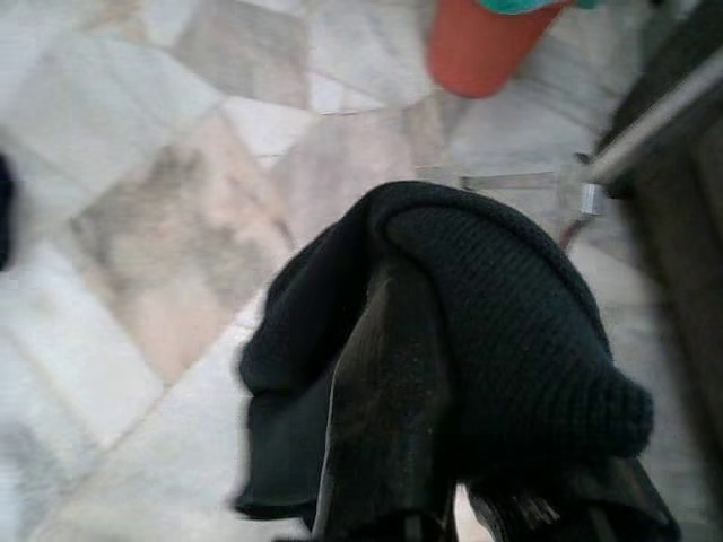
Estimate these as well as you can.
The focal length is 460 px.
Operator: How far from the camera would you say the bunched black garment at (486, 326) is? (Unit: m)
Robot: 0.059 m
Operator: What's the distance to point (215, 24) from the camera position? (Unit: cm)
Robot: 90.1 cm
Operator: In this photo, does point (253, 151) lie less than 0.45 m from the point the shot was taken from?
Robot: Nope
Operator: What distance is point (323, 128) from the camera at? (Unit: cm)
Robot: 84.9 cm
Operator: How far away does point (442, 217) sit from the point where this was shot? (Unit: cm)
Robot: 7.3 cm
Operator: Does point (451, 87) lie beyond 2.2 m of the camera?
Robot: Nope
